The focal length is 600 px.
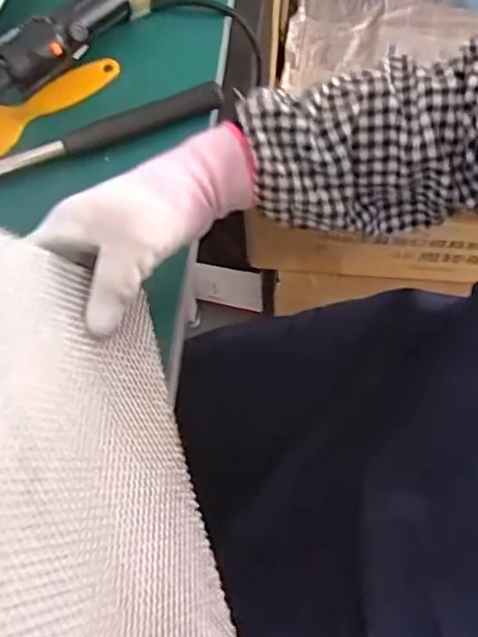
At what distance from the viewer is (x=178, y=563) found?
33.9cm

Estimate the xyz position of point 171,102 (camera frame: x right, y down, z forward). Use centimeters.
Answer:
(-5.4, -17.6, 49.9)

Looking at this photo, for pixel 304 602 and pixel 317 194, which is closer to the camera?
pixel 317 194

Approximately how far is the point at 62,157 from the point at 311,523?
0.364 metres

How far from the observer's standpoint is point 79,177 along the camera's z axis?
496 mm

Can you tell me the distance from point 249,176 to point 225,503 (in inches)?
11.06

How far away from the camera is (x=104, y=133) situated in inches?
19.55

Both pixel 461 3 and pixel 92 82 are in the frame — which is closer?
pixel 92 82

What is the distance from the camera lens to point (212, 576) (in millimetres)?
353

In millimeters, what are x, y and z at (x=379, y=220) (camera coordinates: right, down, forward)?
(101, -69, 428)

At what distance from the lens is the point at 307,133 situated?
367 millimetres

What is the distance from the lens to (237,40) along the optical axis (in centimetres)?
55.4

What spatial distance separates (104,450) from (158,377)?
0.220 ft

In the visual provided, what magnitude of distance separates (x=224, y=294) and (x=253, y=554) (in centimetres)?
71.5

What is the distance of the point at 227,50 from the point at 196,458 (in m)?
0.371

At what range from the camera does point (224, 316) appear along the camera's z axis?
1235 millimetres

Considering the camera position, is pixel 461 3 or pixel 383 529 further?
pixel 461 3

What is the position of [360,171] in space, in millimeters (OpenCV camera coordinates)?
(81, -96, 396)

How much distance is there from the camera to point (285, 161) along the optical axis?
371 millimetres

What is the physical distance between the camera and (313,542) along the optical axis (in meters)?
0.492

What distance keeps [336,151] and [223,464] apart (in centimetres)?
27.8

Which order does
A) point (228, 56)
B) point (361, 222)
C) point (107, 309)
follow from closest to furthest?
point (107, 309)
point (361, 222)
point (228, 56)

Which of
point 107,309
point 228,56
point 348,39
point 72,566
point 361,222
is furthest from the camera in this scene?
point 348,39
